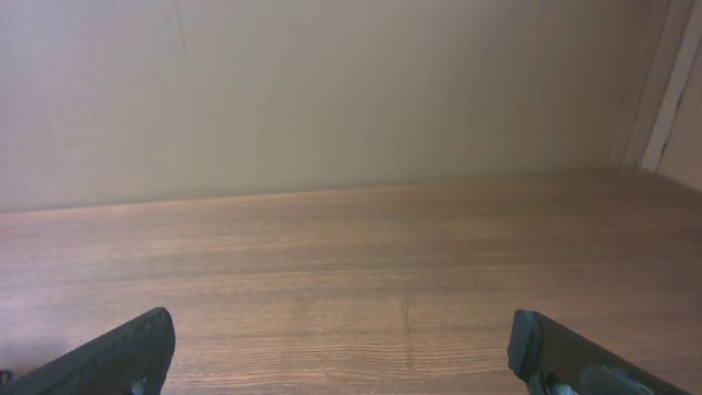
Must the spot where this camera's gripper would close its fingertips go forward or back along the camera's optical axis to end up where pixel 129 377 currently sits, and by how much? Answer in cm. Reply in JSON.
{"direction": "back", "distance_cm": 1.8}

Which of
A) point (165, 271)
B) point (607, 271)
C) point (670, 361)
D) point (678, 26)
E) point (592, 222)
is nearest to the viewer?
point (670, 361)

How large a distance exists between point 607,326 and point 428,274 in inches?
6.67

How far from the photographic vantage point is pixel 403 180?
0.650 meters

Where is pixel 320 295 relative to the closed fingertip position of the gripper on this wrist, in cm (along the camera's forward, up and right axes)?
(29.1, -7.3, -2.9)

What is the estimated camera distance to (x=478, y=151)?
24.80 inches

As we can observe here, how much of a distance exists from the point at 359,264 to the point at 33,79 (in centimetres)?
59.2

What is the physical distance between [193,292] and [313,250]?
5.88 inches

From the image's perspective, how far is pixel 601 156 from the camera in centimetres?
64.0

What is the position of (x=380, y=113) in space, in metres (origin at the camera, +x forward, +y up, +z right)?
(0.596, 0.139, 0.055)

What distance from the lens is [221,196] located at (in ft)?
2.126

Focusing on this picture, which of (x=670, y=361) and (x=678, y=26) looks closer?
(x=670, y=361)

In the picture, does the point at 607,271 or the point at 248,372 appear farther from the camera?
the point at 607,271

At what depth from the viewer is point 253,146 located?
2.016 feet

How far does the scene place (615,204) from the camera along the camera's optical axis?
1.704 ft

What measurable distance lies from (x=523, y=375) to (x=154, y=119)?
25.38 inches

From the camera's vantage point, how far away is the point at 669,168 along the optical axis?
0.594 metres

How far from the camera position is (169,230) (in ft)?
1.766

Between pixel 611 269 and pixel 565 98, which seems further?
pixel 565 98

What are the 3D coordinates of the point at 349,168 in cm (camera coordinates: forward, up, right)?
(63.6, 5.0, 0.3)

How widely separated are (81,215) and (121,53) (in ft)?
0.933

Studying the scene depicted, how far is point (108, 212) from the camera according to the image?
61.5 centimetres

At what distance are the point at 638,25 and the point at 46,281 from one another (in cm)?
91.7

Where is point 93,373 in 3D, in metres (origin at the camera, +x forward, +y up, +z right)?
(0.065, -0.032, -0.047)

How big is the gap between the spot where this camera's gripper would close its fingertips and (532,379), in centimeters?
4.7

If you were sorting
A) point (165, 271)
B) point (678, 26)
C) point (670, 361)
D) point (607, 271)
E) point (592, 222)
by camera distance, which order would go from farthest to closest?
point (678, 26) → point (592, 222) → point (165, 271) → point (607, 271) → point (670, 361)

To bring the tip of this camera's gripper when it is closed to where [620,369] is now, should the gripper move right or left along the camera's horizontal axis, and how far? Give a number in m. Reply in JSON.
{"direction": "right", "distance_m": 0.049}
